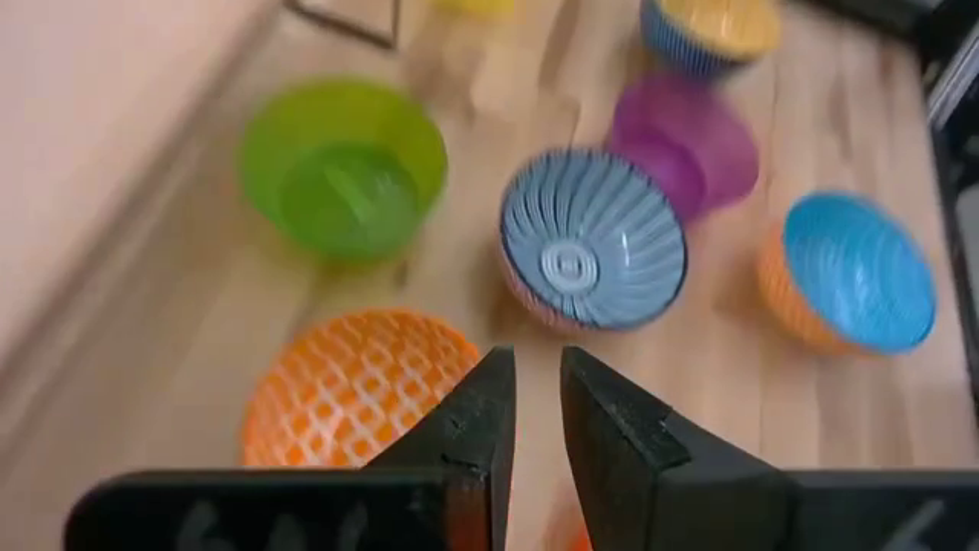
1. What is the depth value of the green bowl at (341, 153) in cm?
The camera is 34 cm from the green bowl at (341, 153).
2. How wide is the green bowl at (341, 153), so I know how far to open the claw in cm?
It's about 11 cm across.
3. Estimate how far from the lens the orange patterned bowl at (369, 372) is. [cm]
Looks like 25 cm.
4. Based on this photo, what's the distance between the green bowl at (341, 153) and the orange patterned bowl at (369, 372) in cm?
About 17 cm apart.
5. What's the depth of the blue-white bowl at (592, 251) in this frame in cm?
34 cm.
